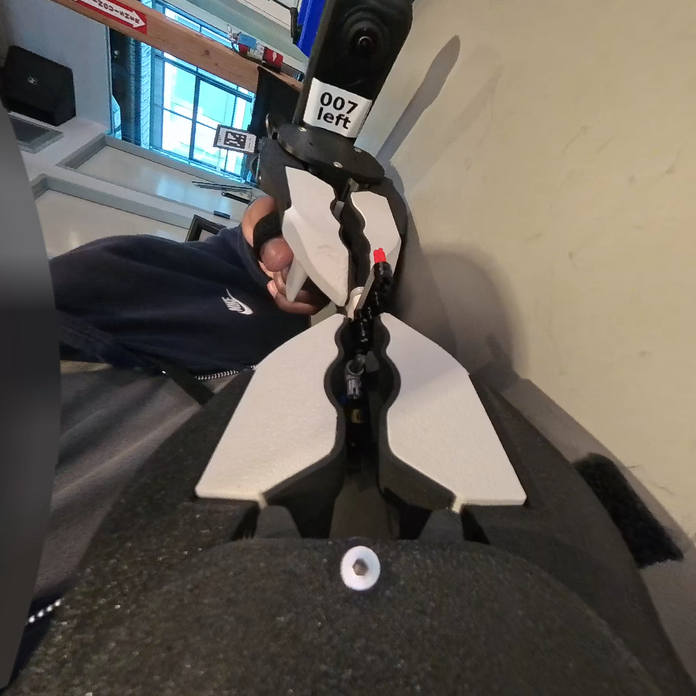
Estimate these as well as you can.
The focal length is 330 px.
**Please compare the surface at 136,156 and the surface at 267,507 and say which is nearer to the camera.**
The surface at 267,507

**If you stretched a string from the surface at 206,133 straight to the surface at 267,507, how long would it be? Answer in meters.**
5.58 metres

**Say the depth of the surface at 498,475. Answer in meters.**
0.07 metres

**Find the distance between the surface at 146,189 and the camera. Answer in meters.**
3.26 metres

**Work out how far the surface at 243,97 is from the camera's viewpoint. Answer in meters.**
4.28 metres

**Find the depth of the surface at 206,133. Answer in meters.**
4.44 metres

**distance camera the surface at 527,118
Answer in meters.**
0.13 metres

